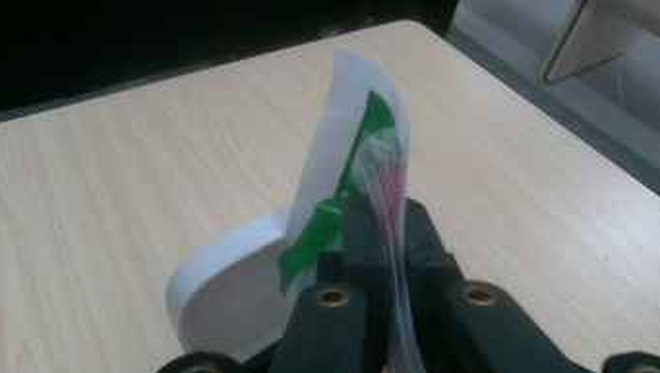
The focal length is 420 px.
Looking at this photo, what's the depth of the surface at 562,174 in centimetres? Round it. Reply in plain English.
In camera coordinates, the surface at 562,174 has a depth of 42cm.
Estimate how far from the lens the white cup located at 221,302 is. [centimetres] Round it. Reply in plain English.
The distance from the camera to the white cup located at 221,302 is 13cm.
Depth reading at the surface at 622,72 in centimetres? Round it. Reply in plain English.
The camera sees the surface at 622,72 at a depth of 177cm.
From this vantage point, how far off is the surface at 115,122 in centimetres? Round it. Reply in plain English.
The distance between the lens and the surface at 115,122 is 42cm.
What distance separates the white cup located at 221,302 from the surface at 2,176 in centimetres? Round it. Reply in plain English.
The straight-line distance between the white cup located at 221,302 and the surface at 2,176 is 34cm.
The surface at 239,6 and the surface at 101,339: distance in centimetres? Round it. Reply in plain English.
From the surface at 239,6 to the surface at 101,339 it is 69cm.
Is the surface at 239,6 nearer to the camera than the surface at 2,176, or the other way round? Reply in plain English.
Of the surface at 2,176 and the surface at 239,6, nearest the camera position is the surface at 2,176.
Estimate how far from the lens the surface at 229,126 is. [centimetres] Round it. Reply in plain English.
From the viewpoint of this photo, the surface at 229,126 is 43cm away.
